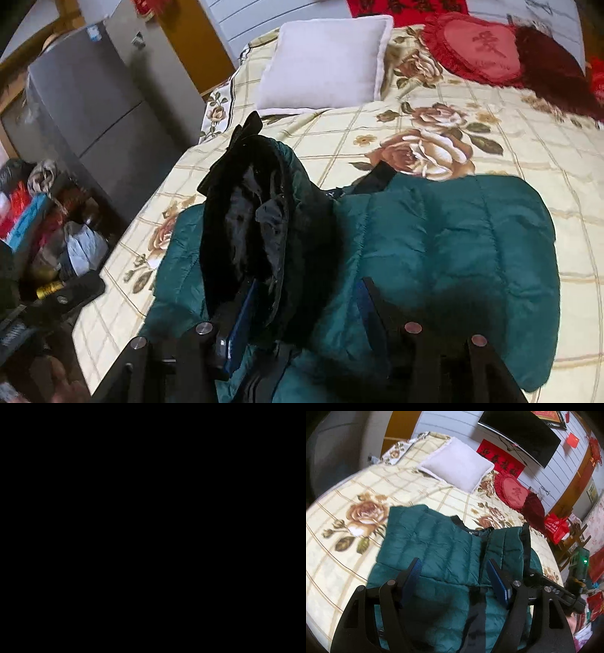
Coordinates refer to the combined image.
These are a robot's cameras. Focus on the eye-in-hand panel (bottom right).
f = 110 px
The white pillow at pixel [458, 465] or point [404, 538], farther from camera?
the white pillow at pixel [458, 465]
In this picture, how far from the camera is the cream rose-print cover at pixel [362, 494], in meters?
0.315 meters
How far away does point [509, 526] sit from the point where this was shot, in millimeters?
598 millimeters
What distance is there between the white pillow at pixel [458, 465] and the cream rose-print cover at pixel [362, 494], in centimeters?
56.9 centimeters
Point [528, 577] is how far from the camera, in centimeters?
16.3 centimeters
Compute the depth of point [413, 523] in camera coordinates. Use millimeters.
267 millimeters
